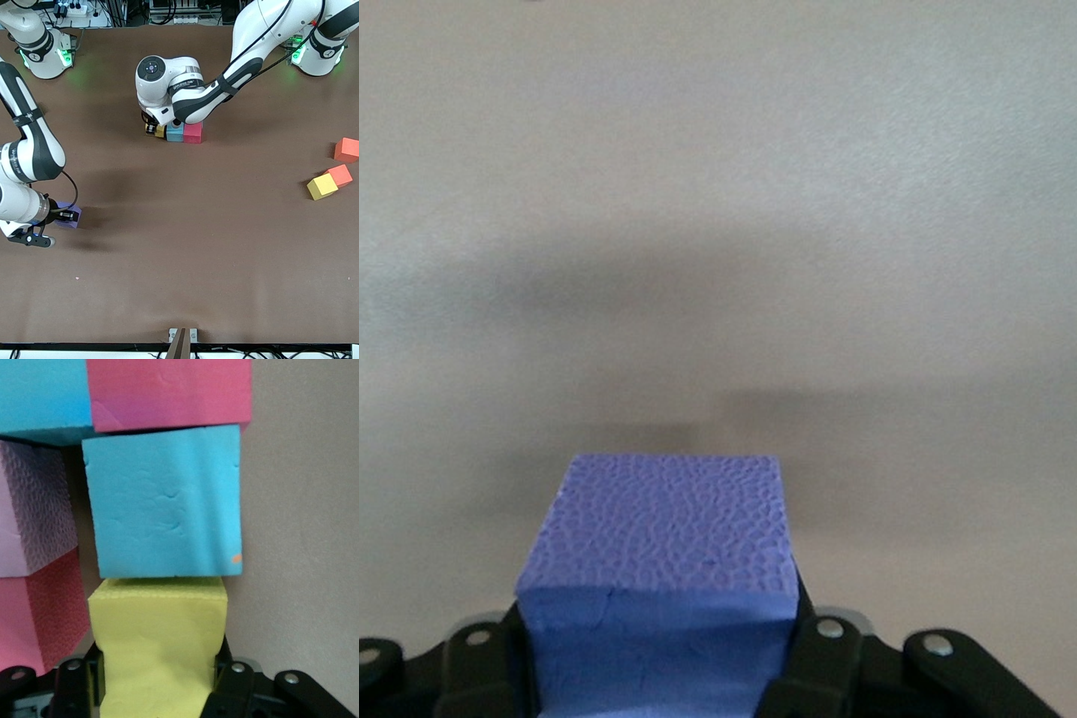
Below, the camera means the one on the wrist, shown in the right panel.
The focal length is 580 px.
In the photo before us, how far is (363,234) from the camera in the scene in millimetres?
214

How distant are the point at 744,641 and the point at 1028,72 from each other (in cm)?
19.2

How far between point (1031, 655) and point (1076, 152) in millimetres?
197

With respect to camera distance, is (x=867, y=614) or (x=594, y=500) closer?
(x=594, y=500)

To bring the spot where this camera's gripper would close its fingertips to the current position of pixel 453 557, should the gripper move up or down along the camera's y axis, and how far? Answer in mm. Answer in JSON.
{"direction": "down", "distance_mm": 25}

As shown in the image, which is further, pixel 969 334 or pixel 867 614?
pixel 867 614

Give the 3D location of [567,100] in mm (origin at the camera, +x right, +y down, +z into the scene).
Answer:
(-52, -89, 199)

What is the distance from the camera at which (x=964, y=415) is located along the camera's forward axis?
0.710 feet

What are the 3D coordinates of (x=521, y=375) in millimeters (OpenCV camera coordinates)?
(-76, 7, 223)

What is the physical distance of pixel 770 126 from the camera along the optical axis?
0.197 meters

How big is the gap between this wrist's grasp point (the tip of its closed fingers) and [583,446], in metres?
0.081

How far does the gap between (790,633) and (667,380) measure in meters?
0.115

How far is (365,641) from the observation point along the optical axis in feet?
0.352

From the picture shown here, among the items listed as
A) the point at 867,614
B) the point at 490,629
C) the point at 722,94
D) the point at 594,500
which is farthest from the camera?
the point at 867,614

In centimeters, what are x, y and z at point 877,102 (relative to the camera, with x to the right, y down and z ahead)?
(5.3, -8.5, 19.3)

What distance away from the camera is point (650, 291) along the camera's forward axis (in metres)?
0.212

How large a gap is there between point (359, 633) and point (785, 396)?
222 mm

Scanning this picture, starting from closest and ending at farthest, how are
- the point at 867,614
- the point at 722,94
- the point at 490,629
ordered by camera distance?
1. the point at 490,629
2. the point at 722,94
3. the point at 867,614

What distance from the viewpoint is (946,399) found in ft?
0.706

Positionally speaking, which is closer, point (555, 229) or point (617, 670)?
point (617, 670)

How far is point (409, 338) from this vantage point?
0.223 meters

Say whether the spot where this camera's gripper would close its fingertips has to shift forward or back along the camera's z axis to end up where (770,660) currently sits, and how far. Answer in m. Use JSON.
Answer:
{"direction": "back", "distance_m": 0.040}

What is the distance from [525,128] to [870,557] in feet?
0.685

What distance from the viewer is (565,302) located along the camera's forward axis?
216mm

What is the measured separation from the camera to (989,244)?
201 millimetres

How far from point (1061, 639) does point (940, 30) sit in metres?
0.237

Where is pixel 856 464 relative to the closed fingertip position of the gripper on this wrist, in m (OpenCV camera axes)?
(0.067, -0.020, 0.060)
